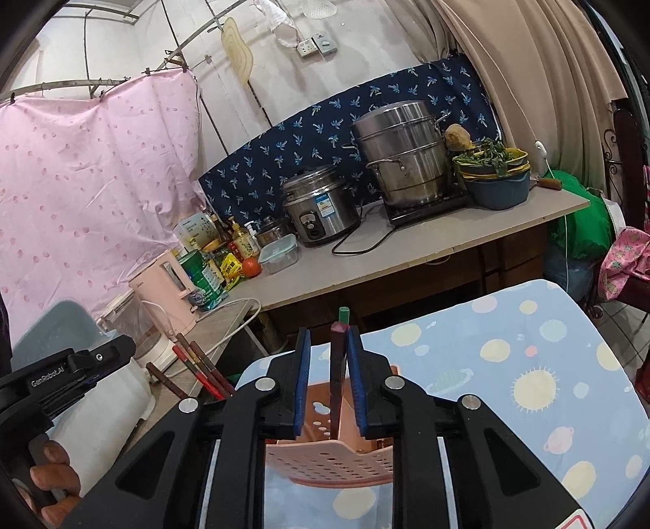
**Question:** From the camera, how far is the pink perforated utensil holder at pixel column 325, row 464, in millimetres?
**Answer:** ~188 mm

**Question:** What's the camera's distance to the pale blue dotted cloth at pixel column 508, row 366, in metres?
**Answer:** ~0.259 m

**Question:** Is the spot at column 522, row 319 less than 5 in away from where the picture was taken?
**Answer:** no

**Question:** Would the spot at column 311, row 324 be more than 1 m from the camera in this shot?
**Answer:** no

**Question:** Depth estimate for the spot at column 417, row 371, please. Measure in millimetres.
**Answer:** ~340 mm

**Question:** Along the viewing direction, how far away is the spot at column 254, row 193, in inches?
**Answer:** ~46.0 in

